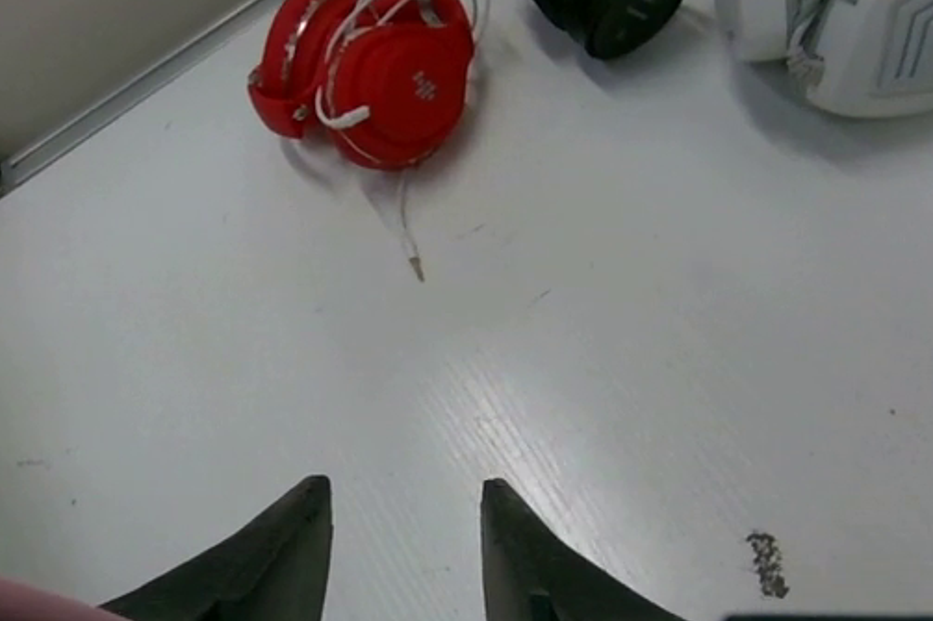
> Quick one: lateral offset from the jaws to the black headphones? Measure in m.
right 0.103 m
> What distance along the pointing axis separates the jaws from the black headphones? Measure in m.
0.346 m
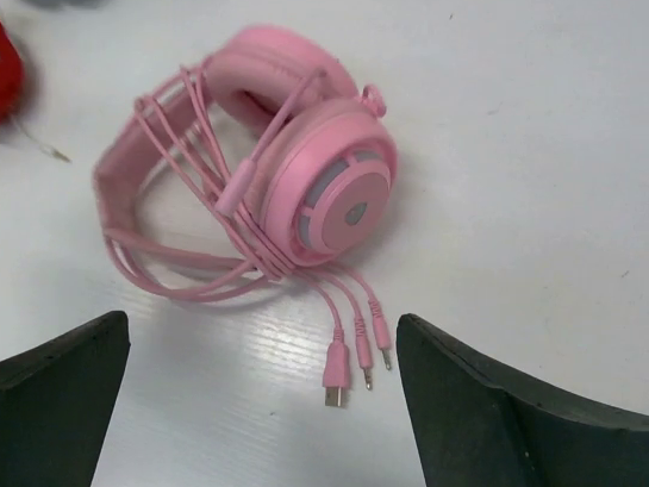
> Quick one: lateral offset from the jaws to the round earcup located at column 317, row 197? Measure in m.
right 0.026 m
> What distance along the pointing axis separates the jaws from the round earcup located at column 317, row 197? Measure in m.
0.113 m
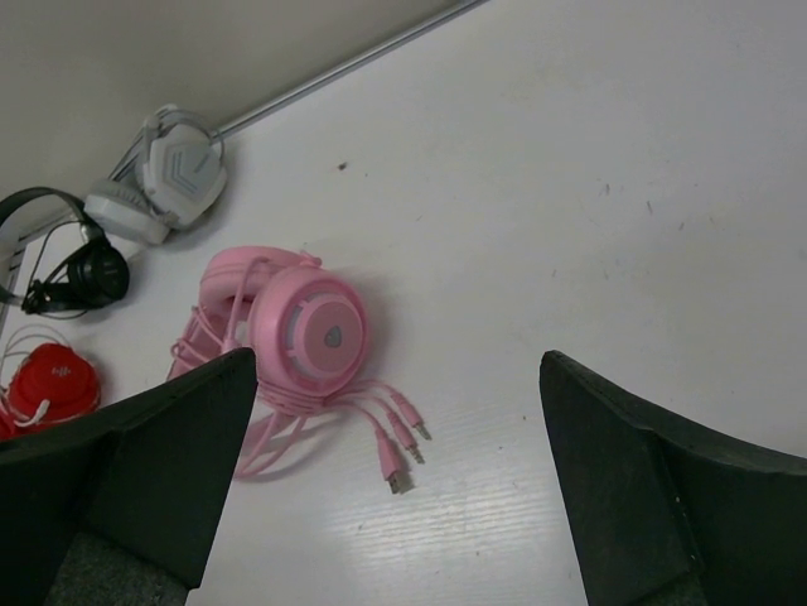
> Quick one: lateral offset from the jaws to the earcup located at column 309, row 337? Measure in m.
left 0.072 m
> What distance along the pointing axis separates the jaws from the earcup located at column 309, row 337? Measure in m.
0.131 m
